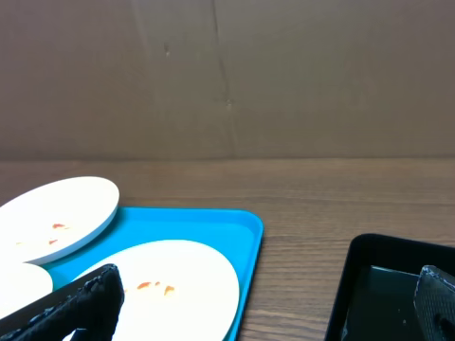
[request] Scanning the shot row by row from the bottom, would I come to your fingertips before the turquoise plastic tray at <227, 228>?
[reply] Yes
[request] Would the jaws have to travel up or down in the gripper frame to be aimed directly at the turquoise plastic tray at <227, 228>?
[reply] Down
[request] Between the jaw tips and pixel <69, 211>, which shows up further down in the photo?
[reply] The jaw tips
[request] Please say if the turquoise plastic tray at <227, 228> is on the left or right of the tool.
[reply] Left
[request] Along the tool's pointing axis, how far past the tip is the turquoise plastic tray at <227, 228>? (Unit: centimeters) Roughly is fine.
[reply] About 29 centimeters
